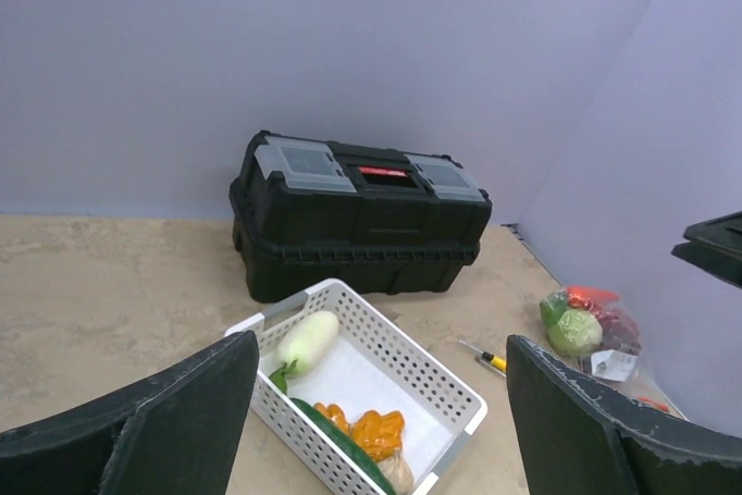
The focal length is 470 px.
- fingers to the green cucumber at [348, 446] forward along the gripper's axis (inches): 4.7
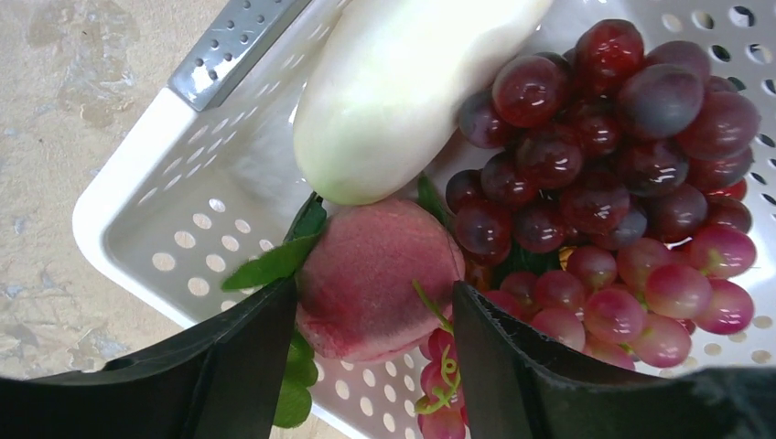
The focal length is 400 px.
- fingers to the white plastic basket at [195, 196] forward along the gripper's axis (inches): 1.7
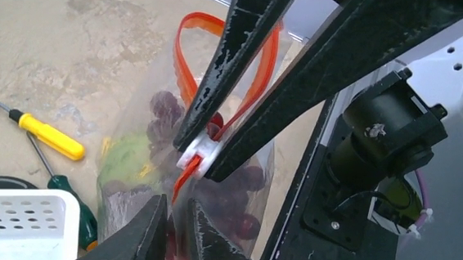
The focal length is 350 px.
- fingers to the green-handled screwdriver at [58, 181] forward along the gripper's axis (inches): 5.2
